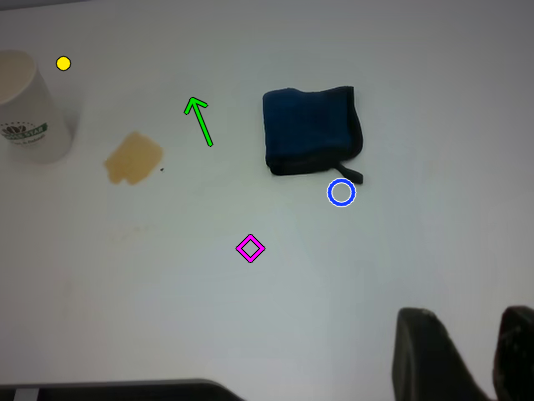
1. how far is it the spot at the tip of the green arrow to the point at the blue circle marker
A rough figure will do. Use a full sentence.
The spot at the tip of the green arrow and the point at the blue circle marker sit about 9 inches from each other.
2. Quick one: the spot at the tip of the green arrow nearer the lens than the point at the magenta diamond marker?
No
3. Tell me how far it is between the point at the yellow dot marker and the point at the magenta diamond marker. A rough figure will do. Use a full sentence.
The direct distance between the point at the yellow dot marker and the point at the magenta diamond marker works out to 16 inches.
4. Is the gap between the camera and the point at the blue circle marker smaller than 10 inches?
No
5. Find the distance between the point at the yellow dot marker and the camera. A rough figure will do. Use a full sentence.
The camera is separated from the point at the yellow dot marker by 28 inches.
